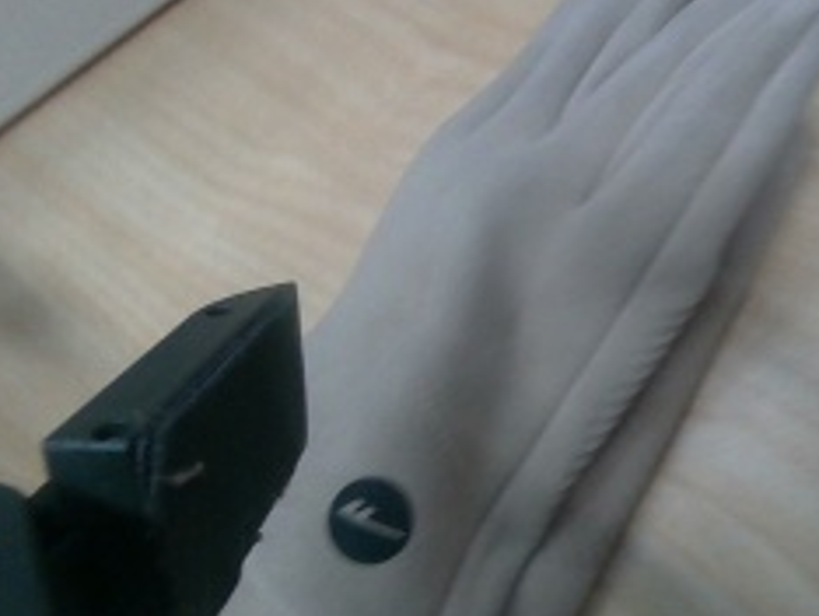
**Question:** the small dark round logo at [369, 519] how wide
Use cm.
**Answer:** 1.5 cm

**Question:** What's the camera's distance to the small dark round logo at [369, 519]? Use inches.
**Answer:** 5.6 in

